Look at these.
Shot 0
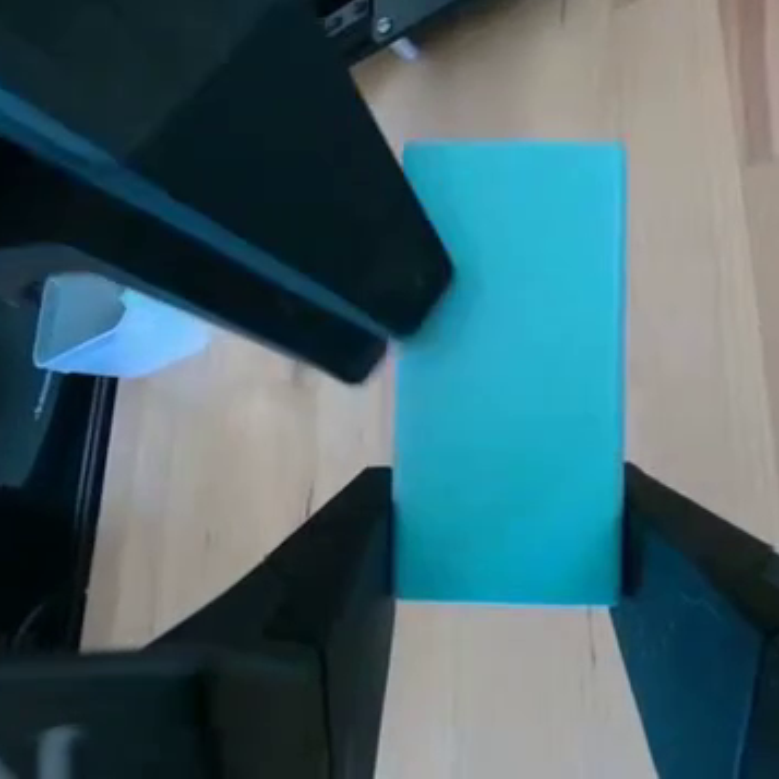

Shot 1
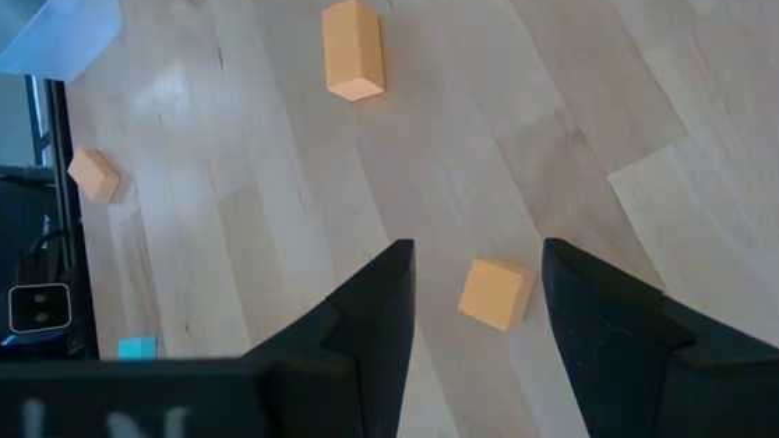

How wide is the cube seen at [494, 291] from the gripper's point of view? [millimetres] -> Approximately 36 mm.
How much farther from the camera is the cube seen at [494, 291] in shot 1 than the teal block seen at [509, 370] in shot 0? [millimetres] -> 145 mm.
